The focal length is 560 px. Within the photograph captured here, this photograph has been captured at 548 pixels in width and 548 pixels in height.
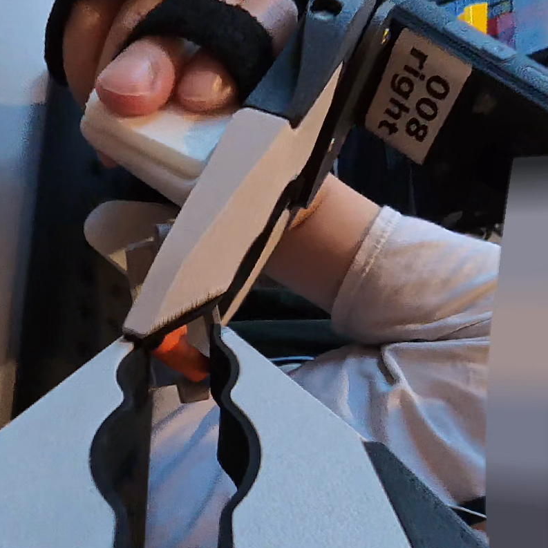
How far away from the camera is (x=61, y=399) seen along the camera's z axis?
0.098 m

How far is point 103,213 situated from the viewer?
191 mm

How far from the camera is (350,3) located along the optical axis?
0.175 m

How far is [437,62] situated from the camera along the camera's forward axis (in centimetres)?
22.6

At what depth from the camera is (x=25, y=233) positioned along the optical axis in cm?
29.3
